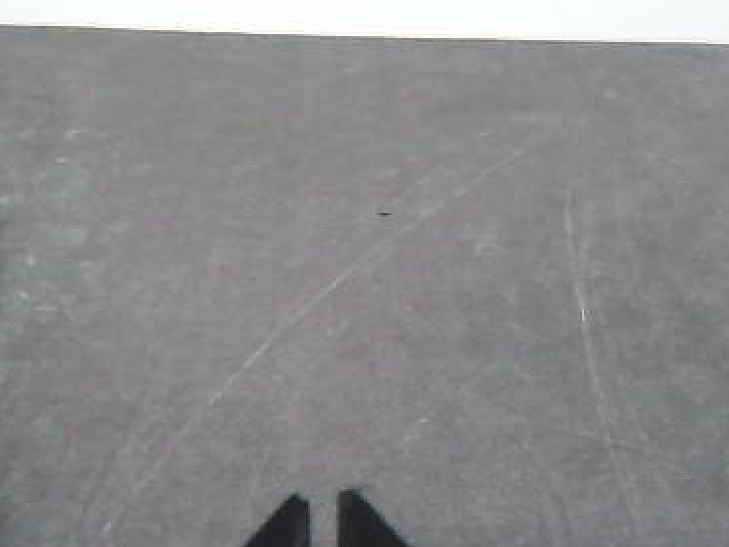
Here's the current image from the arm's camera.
Prompt: Could you work out the distance between the surface at (268, 459) and the surface at (544, 375)? Roughly is fine.
Response: 116 mm

Prompt: What is the depth value of the surface at (373, 186)? Roughly is fine.
Response: 482 mm

Prompt: What's the depth to the surface at (464, 49)? Roughly is fine.
Response: 691 mm

Prompt: Is the surface at (554, 308) more in the foreground than the surface at (236, 151)? True or false?
Response: True

Prompt: What's the spatial distance between the surface at (236, 151) and the surface at (373, 186)? Roughly is fine.
Response: 83 mm

Prompt: Identify whichever of the surface at (268, 459) and the surface at (544, 375) lies farther from the camera.
Response: The surface at (544, 375)

Prompt: Estimate the camera's range to the surface at (321, 499). Roughly is fine.
Response: 287 mm

